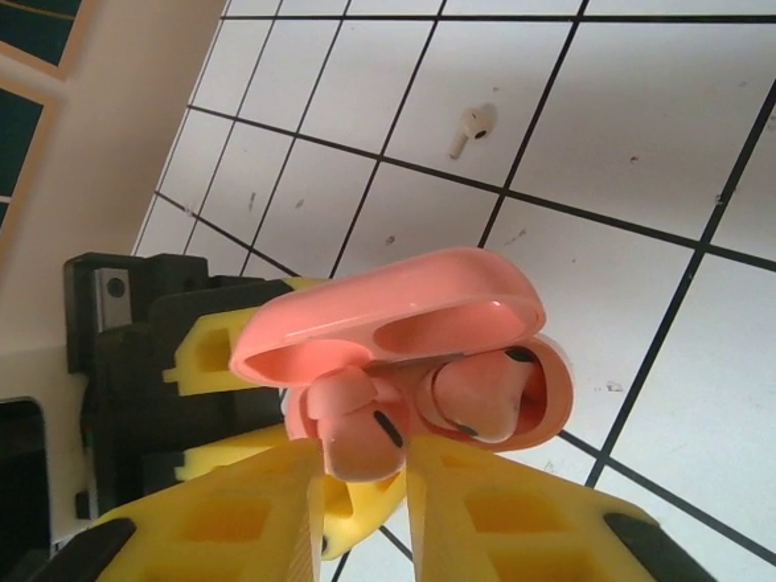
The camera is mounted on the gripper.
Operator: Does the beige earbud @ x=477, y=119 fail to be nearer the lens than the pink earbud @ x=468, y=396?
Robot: Yes.
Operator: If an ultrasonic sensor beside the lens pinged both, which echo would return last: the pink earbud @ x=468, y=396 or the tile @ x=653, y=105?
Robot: The tile.
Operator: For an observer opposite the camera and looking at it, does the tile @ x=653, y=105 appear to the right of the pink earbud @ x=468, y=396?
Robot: No.
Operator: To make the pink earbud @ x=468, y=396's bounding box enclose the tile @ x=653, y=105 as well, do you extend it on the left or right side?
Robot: Right.
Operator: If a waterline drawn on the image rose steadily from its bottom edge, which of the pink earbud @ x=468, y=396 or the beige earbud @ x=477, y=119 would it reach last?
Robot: The beige earbud.
